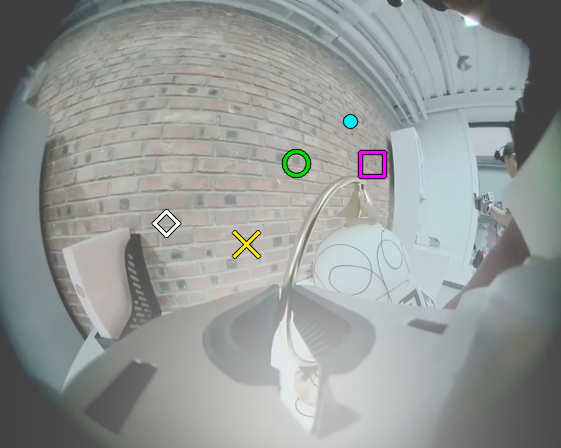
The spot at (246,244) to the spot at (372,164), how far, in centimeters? Approx. 108 cm
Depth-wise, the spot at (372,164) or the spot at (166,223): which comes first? The spot at (166,223)
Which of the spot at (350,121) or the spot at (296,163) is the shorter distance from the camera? The spot at (296,163)
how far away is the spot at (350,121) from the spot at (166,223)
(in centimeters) Approx. 113 cm
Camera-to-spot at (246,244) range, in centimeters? Approx. 48 cm
